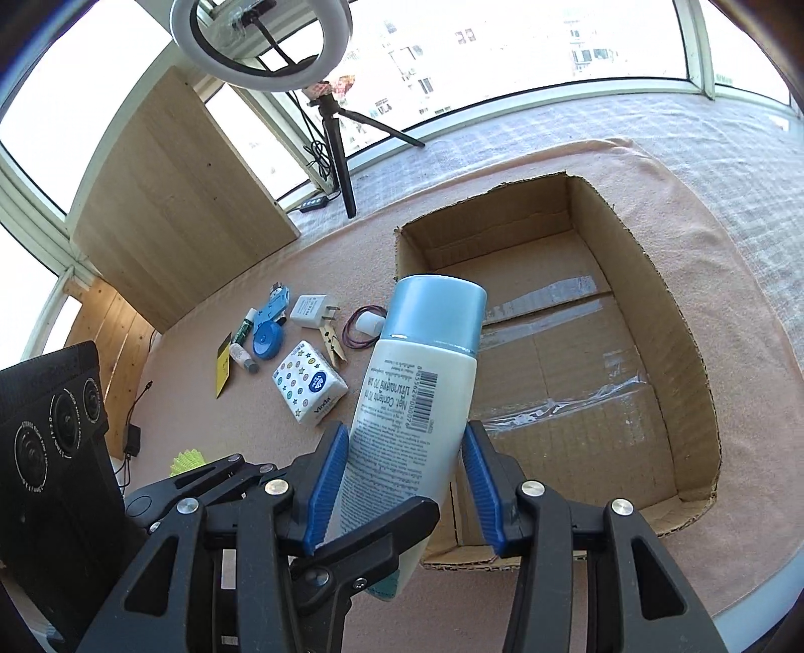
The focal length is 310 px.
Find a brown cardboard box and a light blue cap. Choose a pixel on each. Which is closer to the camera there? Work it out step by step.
Brown cardboard box: at (593, 386), depth ≈ 18.7 cm
Light blue cap: at (436, 311), depth ≈ 11.4 cm
Comparison: 11.4 < 18.7
Closer to the camera: light blue cap
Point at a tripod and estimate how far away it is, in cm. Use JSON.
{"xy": [327, 107], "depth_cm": 34.2}
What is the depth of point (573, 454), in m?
0.173
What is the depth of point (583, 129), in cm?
31.9
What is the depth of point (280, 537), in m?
0.063
